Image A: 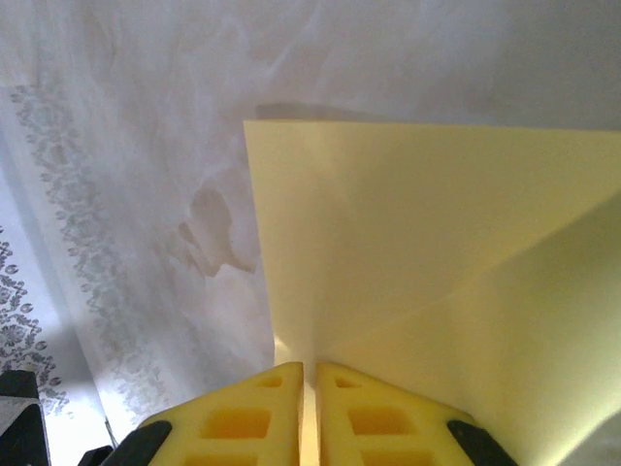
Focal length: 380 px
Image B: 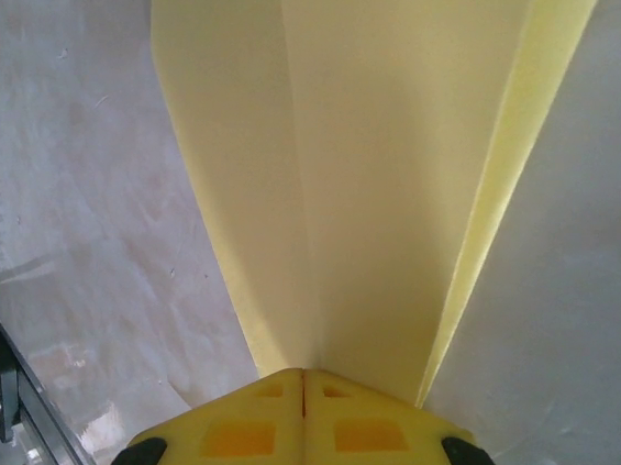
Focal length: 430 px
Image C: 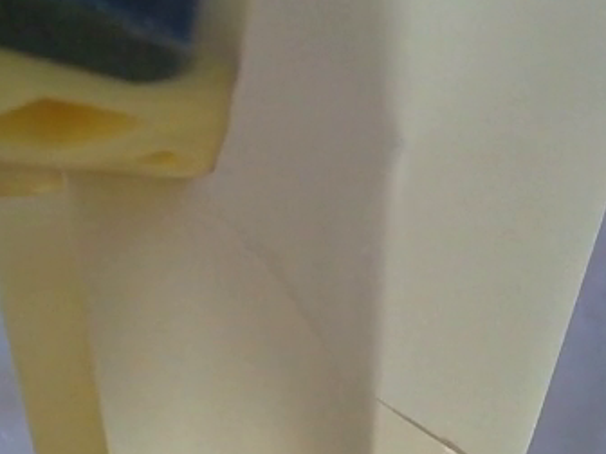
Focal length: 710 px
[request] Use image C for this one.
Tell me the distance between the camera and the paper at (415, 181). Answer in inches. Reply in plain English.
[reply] Estimated at 4.9 inches.
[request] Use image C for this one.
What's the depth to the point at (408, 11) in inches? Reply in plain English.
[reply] Approximately 5.0 inches.
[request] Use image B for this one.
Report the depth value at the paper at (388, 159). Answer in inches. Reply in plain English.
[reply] Approximately 2.9 inches.
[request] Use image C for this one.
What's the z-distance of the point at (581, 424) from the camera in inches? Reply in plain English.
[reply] Its depth is about 5.1 inches.
